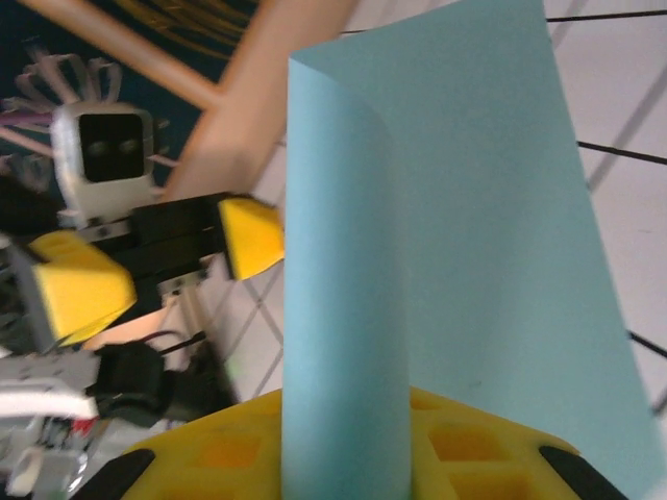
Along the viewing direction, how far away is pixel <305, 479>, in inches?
Somewhere near 2.2 in.

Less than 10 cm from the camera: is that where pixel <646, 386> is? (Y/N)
N.

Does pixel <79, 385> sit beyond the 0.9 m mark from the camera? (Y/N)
N.

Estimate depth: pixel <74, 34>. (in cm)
About 58.1 cm from the camera.

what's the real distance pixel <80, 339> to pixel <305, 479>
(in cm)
Best guess: 16.9 cm.

